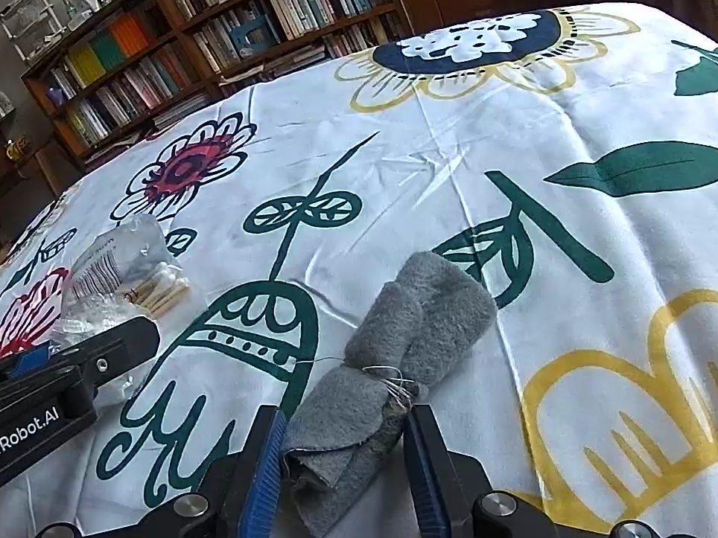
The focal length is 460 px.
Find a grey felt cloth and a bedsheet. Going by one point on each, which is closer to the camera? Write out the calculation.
Grey felt cloth: at (426, 316), depth ≈ 13.1 cm
Bedsheet: at (711, 353), depth ≈ 10.3 cm
Compare the depths: 10.3 < 13.1
Closer: bedsheet
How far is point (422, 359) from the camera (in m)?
0.12
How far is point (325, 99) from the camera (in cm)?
32.7
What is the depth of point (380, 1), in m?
1.43
